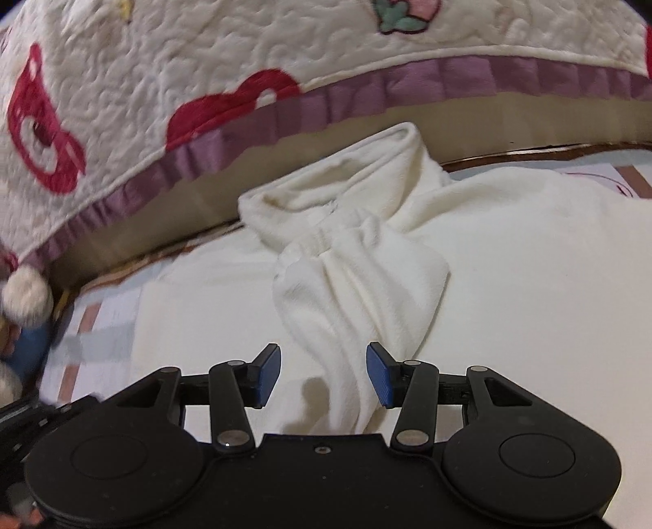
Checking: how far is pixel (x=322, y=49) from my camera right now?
0.228 m from the camera.

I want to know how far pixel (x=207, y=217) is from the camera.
Maybe 0.402 m.

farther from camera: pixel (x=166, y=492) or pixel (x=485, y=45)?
Pixel (x=485, y=45), it's more distant.

